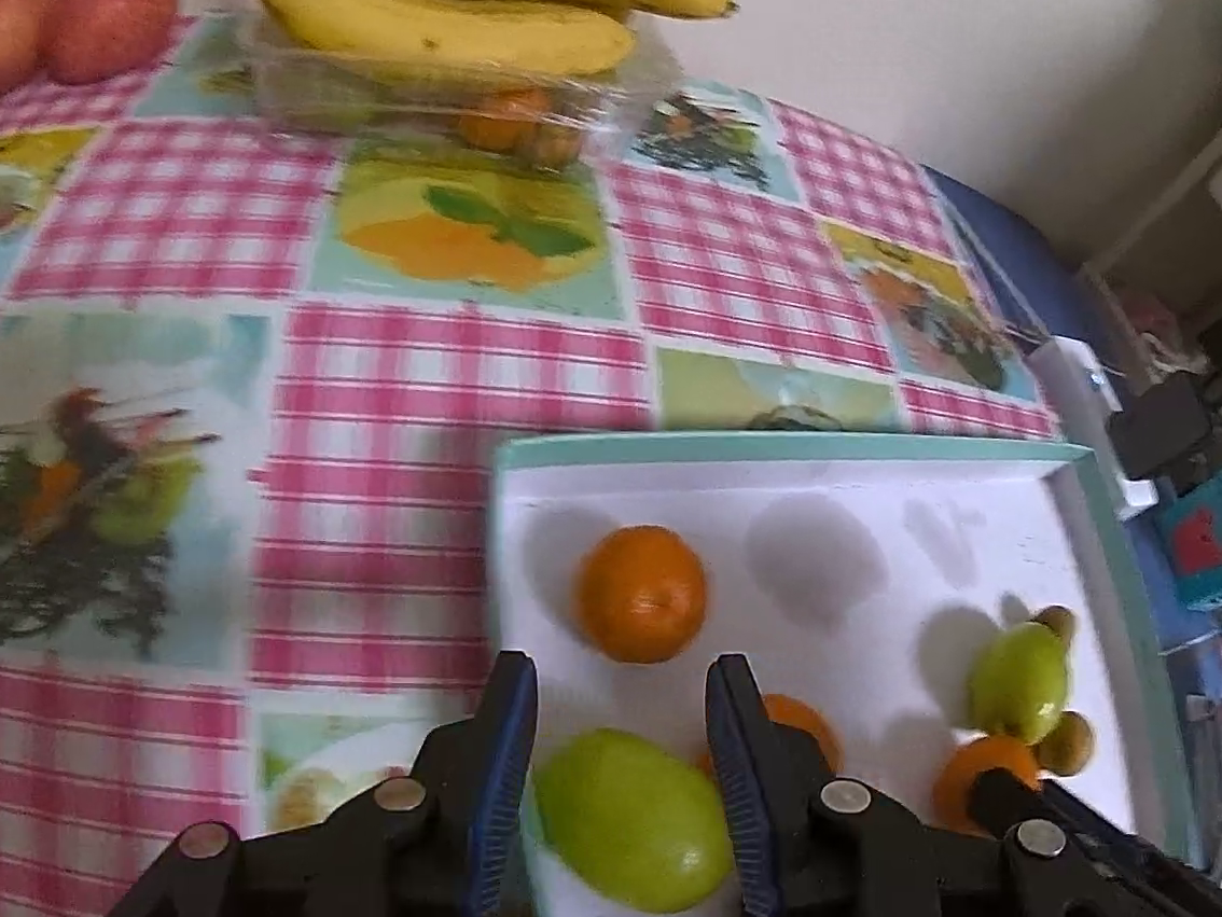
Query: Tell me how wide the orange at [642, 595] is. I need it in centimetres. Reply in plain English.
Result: The orange at [642, 595] is roughly 3.5 centimetres across.
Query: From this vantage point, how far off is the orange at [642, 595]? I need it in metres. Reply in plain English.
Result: From the viewpoint of this photo, the orange at [642, 595] is 0.166 metres away.
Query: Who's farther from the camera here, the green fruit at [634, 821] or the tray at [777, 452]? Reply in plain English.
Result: Between the green fruit at [634, 821] and the tray at [777, 452], the one lying at greater depth is the tray.
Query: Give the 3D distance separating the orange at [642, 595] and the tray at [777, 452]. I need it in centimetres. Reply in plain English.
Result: From the orange at [642, 595] to the tray at [777, 452] it is 7.7 centimetres.
